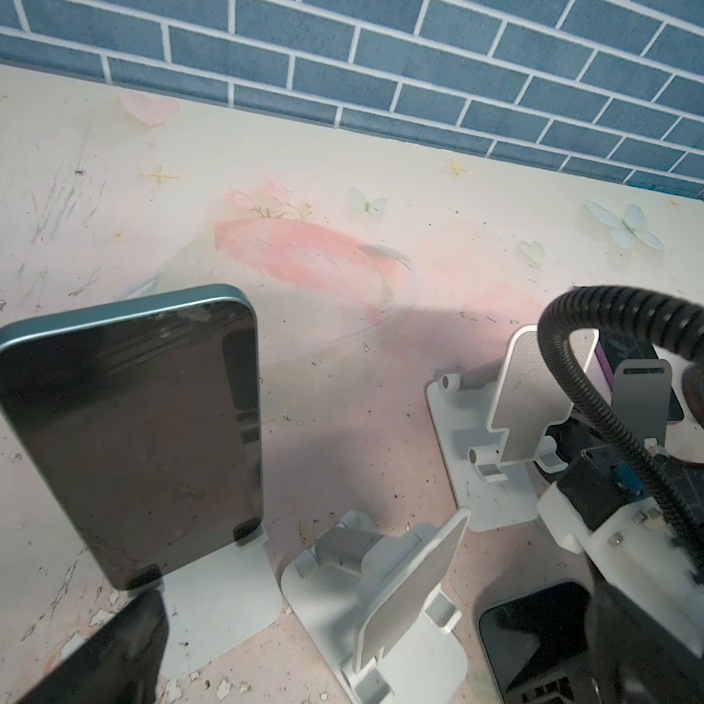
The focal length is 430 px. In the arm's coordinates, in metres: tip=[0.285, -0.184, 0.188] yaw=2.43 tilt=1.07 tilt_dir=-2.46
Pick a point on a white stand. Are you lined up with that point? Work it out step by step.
White stand: at (219, 594)
Where the gripper would land if lowered straight down: (271, 641)
Error right in the picture ≈ -0.032 m
Error up in the picture ≈ 0.020 m
Picture right, in the arm's axes = (cos(yaw), sin(yaw)) = (cos(2.43), sin(2.43)) = (-0.757, 0.653)
Picture up, in the arm's axes = (-sin(yaw), cos(yaw)) = (-0.653, -0.757)
Move = error right × picture right + error up × picture up = -0.032 × (-0.757, 0.653) + 0.020 × (-0.653, -0.757) = (0.011, -0.036) m
Target = tip + move = (0.285, -0.184) + (0.011, -0.036) = (0.296, -0.220) m
Length of the move = √(0.011² + (-0.036)²) = 0.038 m
Lined up (within 0.02 m)? 0.038 ≥ 0.02, so no
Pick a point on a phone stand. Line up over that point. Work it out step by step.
Phone stand: at (375, 612)
Where the gripper would land if lowered straight down: (271, 641)
Error right in the picture ≈ 0.025 m
Error up in the picture ≈ 0.005 m
Picture right, in the arm's axes = (cos(yaw), sin(yaw)) = (cos(2.43), sin(2.43)) = (-0.757, 0.653)
Picture up, in the arm's axes = (-sin(yaw), cos(yaw)) = (-0.653, -0.757)
Move = error right × picture right + error up × picture up = 0.025 × (-0.757, 0.653) + 0.005 × (-0.653, -0.757) = (-0.022, 0.013) m
Target = tip + move = (0.285, -0.184) + (-0.022, 0.013) = (0.263, -0.171) m
Length of the move = √((-0.022)² + 0.013²) = 0.026 m
Lined up already (within 0.02 m)? 0.026 ≥ 0.02, so no
